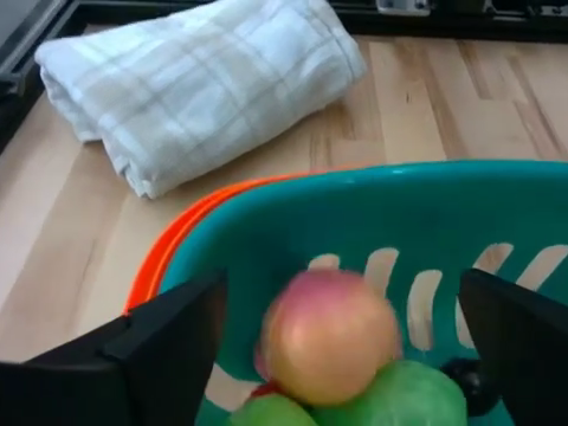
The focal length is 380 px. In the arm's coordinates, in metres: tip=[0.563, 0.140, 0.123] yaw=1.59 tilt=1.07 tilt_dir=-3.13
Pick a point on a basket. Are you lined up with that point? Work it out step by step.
Basket: at (544, 237)
Spot straight below the gripper: (339, 338)
Offset right in the picture ≈ 0.092 m
Offset up in the picture ≈ 0.045 m
Picture right, in the arm's axes = (cos(yaw), sin(yaw)) = (cos(1.59), sin(1.59)) = (-0.019, 1.000)
Picture up, in the arm's axes = (-sin(yaw), cos(yaw)) = (-1.000, -0.019)
Move = offset right × picture right + offset up × picture up = 0.092 × (-0.019, 1.000) + 0.045 × (-1.000, -0.019) = (-0.047, 0.091) m
New position = tip + move = (0.563, 0.140) + (-0.047, 0.091) = (0.516, 0.231) m
Length of the move = √((-0.047)² + 0.091²) = 0.102 m
Lined up (within 0.02 m)? 0.102 ≥ 0.02, so no
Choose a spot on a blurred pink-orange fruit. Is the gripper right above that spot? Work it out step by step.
Blurred pink-orange fruit: at (326, 335)
Spot straight below the gripper: (339, 338)
Offset right in the picture ≈ -0.004 m
Offset up in the picture ≈ 0.001 m
Picture right, in the arm's axes = (cos(yaw), sin(yaw)) = (cos(1.59), sin(1.59)) = (-0.019, 1.000)
Picture up, in the arm's axes = (-sin(yaw), cos(yaw)) = (-1.000, -0.019)
Move = offset right × picture right + offset up × picture up = -0.004 × (-0.019, 1.000) + 0.001 × (-1.000, -0.019) = (-0.001, -0.004) m
New position = tip + move = (0.563, 0.140) + (-0.001, -0.004) = (0.562, 0.136) m
Length of the move = √((-0.001)² + (-0.004)²) = 0.004 m
Lined up (within 0.02 m)? 0.004 < 0.02, so yes
